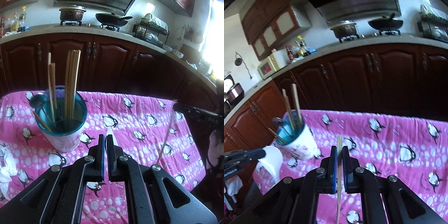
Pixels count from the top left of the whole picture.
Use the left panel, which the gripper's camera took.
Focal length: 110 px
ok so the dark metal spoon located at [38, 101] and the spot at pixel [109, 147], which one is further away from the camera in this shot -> The dark metal spoon located at [38, 101]
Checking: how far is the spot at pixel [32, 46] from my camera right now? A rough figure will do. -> About 510 millimeters
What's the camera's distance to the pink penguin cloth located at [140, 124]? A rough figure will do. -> About 414 millimeters
